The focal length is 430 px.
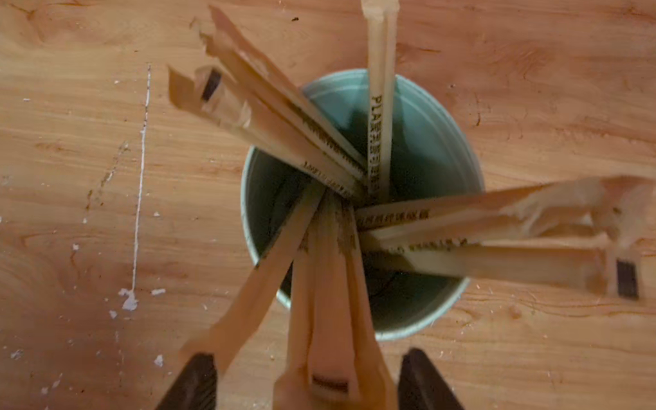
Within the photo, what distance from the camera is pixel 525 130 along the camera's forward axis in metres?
0.355

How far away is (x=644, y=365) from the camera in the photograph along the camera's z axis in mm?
337

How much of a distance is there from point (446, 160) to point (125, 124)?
0.851 ft

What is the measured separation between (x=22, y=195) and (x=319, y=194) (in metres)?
0.253

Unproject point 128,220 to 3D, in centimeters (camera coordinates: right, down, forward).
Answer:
(-15.4, 0.9, 33.1)

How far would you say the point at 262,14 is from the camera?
1.171ft

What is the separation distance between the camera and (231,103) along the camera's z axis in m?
0.145

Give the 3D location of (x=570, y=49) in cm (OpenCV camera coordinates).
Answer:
(20.9, -12.7, 36.6)

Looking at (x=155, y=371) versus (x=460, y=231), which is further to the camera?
(x=155, y=371)

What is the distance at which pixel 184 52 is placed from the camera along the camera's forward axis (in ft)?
1.147

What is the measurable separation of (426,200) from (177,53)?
0.833 ft

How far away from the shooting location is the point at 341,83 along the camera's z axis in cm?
19.7

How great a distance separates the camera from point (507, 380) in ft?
1.088

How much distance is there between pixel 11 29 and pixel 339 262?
1.191ft

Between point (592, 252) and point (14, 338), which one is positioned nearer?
point (592, 252)

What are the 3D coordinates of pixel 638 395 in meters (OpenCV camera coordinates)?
(0.215, 0.119, 0.335)

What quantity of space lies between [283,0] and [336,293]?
0.284 metres

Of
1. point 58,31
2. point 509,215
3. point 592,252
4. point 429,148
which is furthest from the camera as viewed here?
point 58,31

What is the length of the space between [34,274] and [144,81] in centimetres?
15.8

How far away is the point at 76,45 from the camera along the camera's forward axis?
0.346 m

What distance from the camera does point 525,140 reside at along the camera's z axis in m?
0.354

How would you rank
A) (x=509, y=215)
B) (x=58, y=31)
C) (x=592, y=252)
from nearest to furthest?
1. (x=592, y=252)
2. (x=509, y=215)
3. (x=58, y=31)
